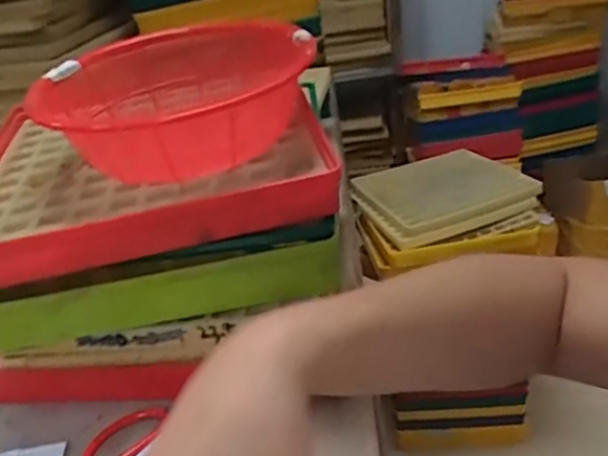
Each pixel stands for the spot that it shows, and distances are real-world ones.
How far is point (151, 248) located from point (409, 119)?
1.312 m

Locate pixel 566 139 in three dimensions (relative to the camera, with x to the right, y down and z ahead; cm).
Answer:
(65.4, -22.0, 146.7)

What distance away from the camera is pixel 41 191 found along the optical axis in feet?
1.458

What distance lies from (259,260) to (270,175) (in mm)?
60

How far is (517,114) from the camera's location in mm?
1348

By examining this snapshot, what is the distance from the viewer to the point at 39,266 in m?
0.379

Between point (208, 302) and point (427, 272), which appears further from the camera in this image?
point (208, 302)

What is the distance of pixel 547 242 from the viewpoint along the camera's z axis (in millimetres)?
1544

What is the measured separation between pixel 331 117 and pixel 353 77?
0.826 meters

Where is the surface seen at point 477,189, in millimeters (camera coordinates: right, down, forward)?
(302, -66, 1023)

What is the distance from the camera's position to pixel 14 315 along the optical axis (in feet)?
1.383

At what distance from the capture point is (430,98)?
1412 millimetres

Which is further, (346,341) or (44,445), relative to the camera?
(44,445)

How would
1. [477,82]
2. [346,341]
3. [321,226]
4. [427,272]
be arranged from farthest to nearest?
[477,82] → [321,226] → [427,272] → [346,341]

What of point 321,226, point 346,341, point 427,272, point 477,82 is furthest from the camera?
point 477,82

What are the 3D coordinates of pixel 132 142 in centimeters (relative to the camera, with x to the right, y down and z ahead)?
(-11.2, -5.6, 38.5)

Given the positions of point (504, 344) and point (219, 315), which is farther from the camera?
point (219, 315)

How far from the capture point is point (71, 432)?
16.80 inches

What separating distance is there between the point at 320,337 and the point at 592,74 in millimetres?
1304

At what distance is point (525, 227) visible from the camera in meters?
0.937

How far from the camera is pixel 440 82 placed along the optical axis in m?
1.397

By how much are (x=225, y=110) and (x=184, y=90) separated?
21.5cm

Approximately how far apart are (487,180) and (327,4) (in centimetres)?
141.5
